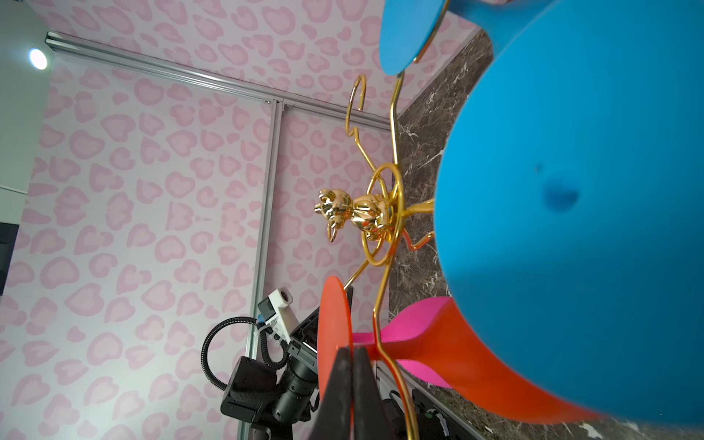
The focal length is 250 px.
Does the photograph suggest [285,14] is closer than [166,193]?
Yes

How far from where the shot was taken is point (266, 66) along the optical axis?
2.252ft

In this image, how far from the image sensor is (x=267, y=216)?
2.364 feet

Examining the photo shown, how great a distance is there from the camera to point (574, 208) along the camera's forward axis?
5.0cm

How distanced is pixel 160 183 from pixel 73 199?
0.615 feet

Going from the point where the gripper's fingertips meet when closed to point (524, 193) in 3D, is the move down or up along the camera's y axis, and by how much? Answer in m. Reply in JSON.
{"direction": "up", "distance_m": 0.057}

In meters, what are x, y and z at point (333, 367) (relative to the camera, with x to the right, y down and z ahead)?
(-0.005, 0.045, 0.081)

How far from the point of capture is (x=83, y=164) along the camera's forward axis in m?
0.630

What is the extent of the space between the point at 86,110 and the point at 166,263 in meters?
0.424

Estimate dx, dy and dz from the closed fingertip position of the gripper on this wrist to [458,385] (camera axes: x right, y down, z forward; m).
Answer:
(0.047, 0.016, 0.012)

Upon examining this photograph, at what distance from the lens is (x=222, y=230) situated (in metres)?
0.710

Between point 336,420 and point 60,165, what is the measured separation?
92.7 centimetres

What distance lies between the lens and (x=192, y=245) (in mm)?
683

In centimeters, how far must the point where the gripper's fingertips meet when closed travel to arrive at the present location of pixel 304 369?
31.2

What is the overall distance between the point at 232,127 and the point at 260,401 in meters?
0.683

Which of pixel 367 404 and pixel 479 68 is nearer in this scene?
pixel 367 404

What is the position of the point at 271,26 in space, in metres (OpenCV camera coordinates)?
(-0.180, -0.423, 0.572)

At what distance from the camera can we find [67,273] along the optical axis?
0.597 meters

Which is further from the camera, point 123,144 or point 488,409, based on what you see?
point 123,144

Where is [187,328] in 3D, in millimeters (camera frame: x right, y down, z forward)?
(-433, 268, 657)

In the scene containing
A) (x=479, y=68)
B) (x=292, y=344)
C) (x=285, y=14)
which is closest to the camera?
(x=292, y=344)

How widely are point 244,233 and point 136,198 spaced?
0.285 m

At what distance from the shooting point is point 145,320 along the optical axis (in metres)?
0.633

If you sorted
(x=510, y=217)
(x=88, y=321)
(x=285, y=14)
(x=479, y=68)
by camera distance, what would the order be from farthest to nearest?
(x=88, y=321) > (x=285, y=14) > (x=479, y=68) > (x=510, y=217)

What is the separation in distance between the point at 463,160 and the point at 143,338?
0.840 meters

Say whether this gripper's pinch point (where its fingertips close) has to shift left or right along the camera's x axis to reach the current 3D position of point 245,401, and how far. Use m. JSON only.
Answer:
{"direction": "left", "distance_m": 0.150}

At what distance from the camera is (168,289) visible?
0.655 m
